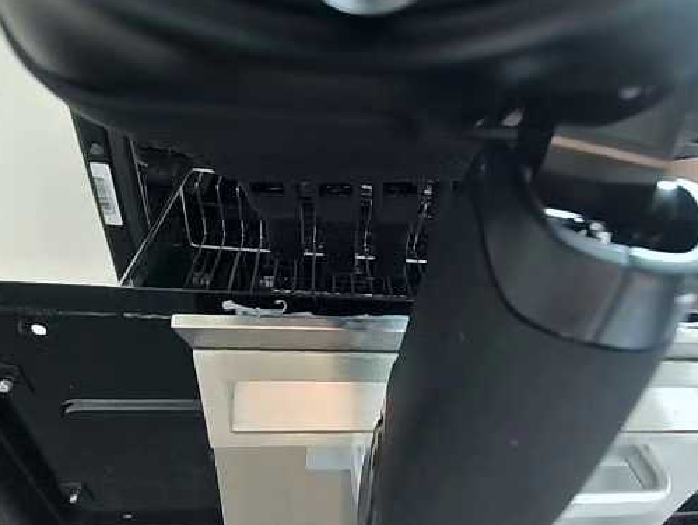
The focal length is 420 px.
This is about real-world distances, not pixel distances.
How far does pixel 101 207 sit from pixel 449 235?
17.86 inches

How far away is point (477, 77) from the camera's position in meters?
0.05

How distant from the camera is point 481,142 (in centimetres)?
6.3

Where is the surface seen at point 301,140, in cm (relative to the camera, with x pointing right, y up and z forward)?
(-0.7, 1.9, 6.6)

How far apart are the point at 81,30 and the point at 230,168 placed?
0.03 metres

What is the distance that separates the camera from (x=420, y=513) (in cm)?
8.3

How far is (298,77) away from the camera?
0.05 m

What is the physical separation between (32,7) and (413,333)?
0.07m

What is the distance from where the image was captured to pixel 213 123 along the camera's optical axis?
0.06 metres

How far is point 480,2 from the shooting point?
0.05m

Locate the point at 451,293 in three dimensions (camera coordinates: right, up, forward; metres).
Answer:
(0.016, -0.005, 0.064)

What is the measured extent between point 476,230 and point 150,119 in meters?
0.05

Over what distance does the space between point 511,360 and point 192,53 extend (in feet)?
0.19

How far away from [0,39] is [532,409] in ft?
1.45

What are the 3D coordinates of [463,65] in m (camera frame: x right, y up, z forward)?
(0.014, 0.024, 0.052)

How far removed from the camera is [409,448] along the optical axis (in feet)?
0.26

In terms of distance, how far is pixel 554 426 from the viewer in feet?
0.20

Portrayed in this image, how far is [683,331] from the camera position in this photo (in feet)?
0.56
